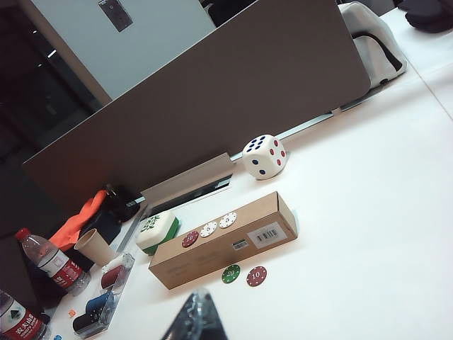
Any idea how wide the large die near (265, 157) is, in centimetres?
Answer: 10.6cm
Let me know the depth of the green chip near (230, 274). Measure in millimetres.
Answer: 586mm
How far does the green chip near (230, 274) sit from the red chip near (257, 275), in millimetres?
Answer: 64mm
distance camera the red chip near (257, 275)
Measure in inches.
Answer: 21.4in
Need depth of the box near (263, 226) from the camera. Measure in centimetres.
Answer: 55.6cm
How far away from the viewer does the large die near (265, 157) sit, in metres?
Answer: 0.748m
